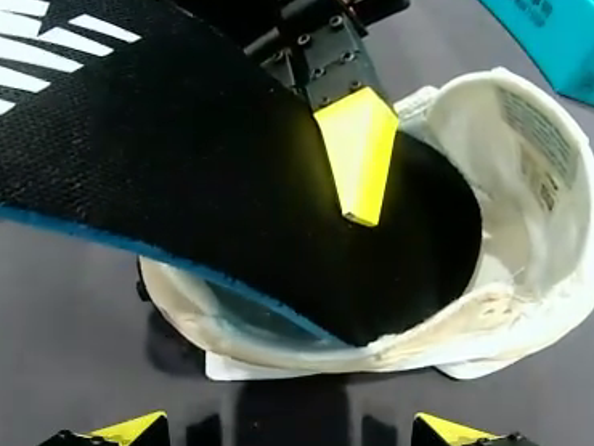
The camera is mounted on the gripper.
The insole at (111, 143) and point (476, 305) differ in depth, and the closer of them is the insole at (111, 143).
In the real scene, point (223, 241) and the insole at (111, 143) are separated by 0.026 meters, point to point.
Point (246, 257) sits 0.064 meters from the camera.
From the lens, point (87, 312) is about 0.197 meters away.
